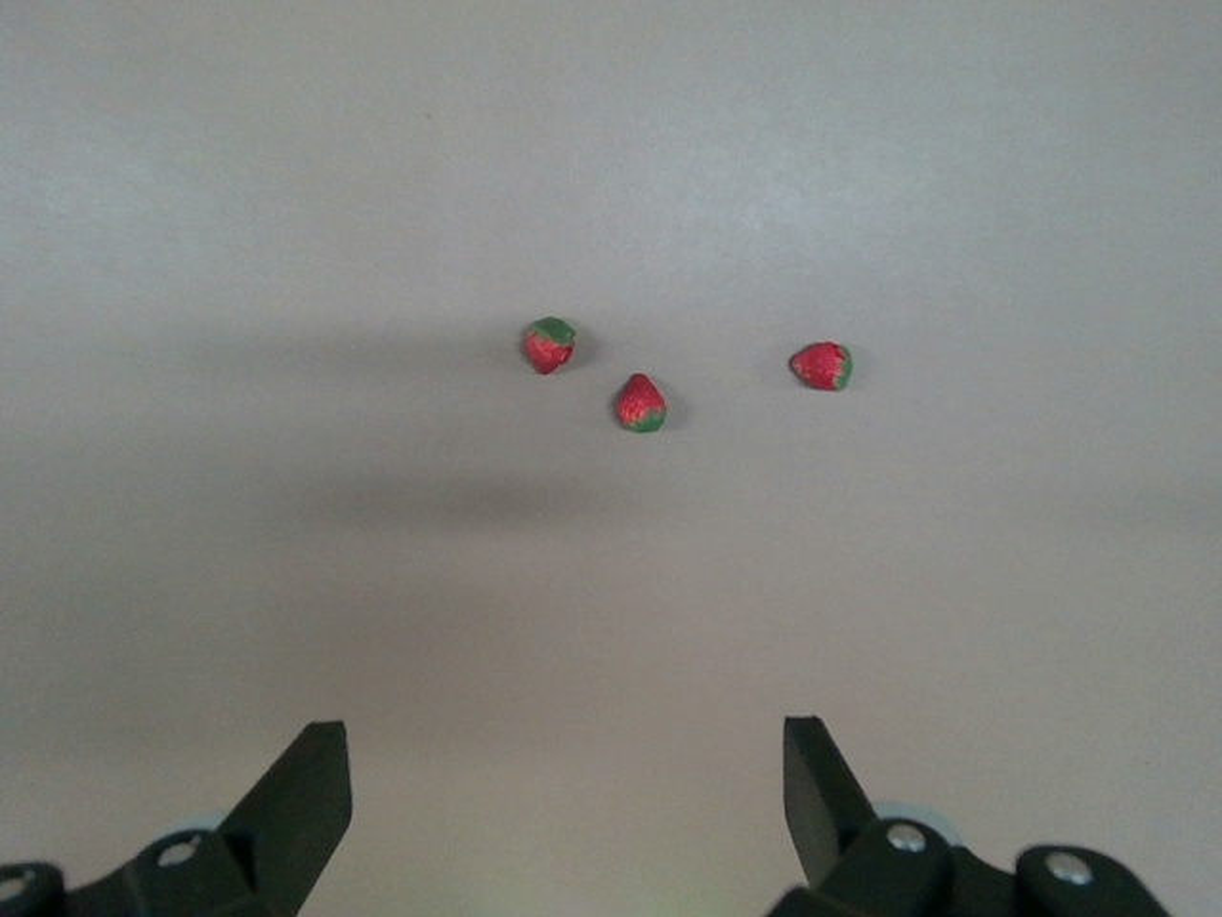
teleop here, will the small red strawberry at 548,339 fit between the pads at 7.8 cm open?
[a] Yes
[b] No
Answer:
[a]
